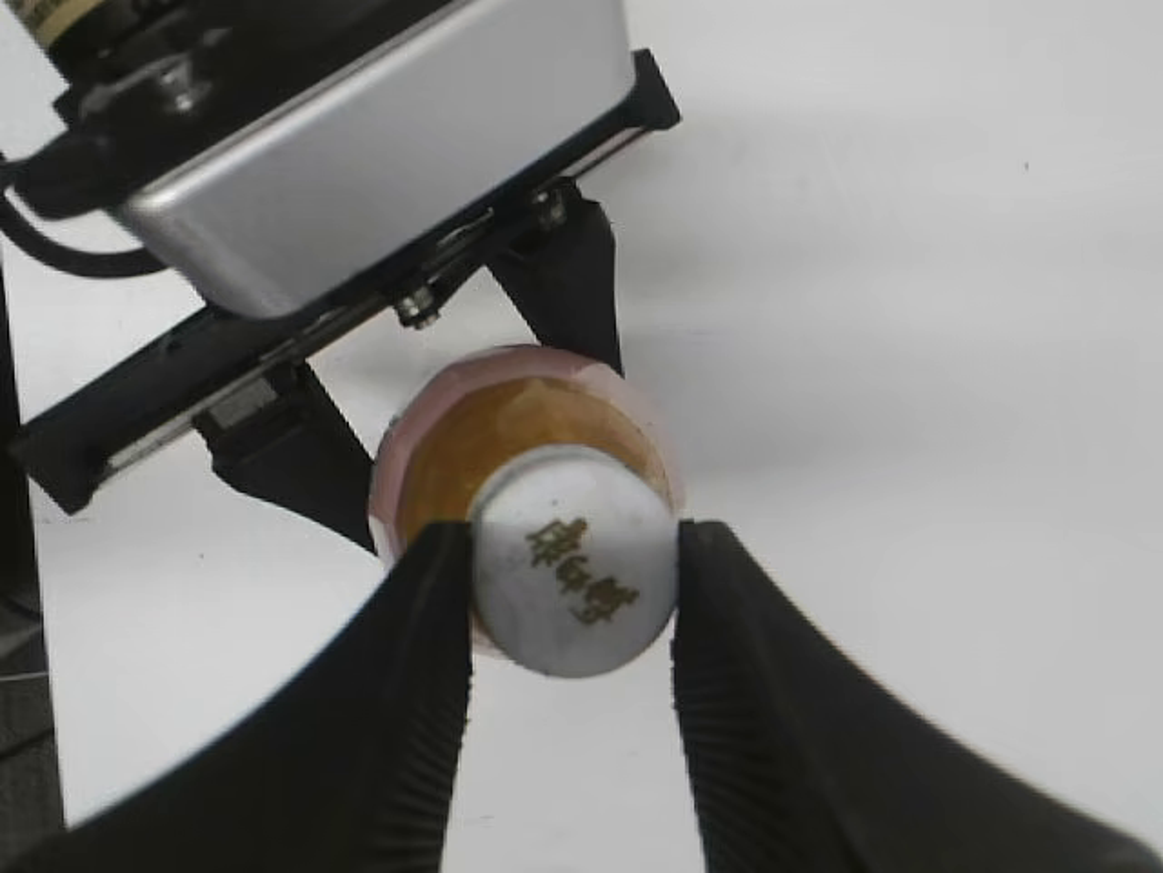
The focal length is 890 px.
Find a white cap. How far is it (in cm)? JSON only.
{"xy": [575, 541], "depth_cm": 12.0}
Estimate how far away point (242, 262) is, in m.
0.114
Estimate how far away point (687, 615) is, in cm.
10.5
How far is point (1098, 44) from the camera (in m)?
0.360
